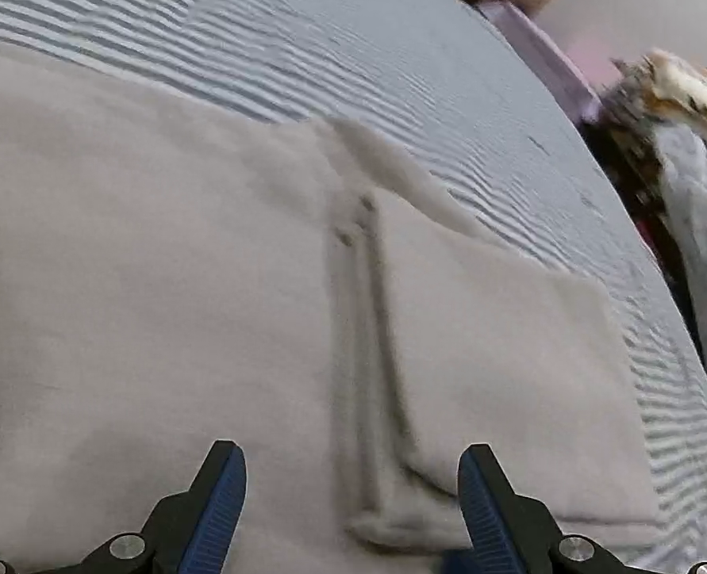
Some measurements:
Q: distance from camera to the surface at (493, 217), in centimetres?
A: 39.7 centimetres.
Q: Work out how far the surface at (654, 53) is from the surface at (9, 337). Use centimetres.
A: 267.7 centimetres.
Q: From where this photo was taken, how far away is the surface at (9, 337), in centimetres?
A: 12.0 centimetres.
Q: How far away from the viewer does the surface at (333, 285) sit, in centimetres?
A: 22.5 centimetres.
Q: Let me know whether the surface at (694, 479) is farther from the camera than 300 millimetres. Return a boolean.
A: True
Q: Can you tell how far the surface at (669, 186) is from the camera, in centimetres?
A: 155.7 centimetres.
